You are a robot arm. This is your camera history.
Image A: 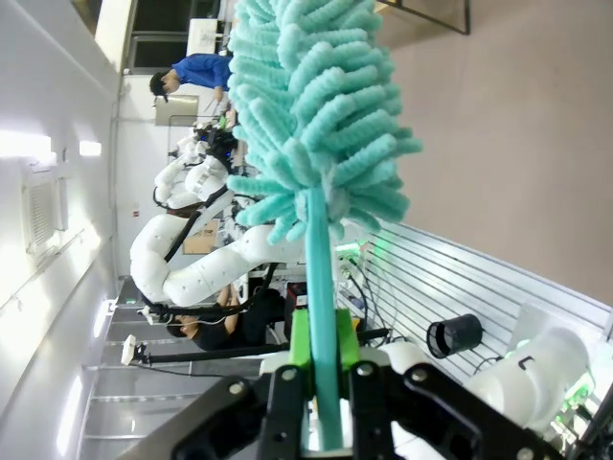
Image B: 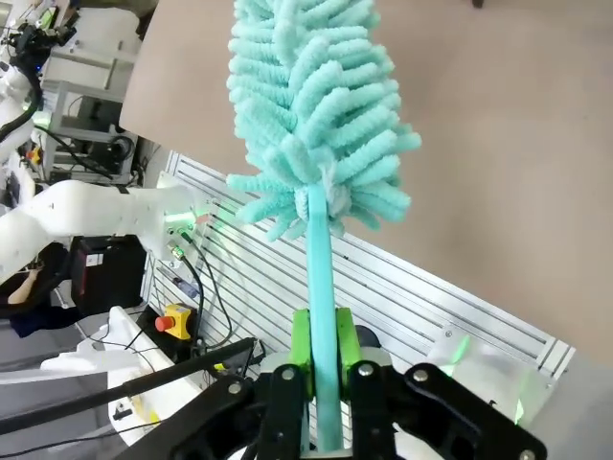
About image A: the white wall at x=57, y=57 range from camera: 2.32 m
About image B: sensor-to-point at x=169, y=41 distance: 0.68 m
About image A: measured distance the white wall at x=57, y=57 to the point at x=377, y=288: 3.42 m
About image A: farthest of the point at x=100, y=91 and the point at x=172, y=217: the point at x=100, y=91
